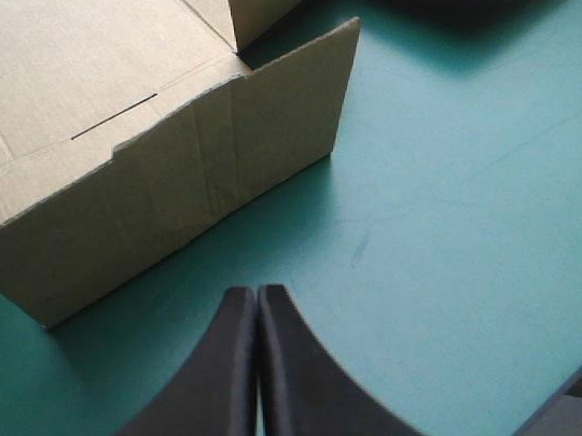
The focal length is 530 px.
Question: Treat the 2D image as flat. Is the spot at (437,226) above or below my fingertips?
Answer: above

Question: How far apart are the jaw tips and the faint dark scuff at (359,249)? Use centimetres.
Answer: 16.9 centimetres

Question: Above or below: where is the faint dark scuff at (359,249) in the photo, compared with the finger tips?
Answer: above

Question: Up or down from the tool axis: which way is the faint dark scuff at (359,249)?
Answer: down

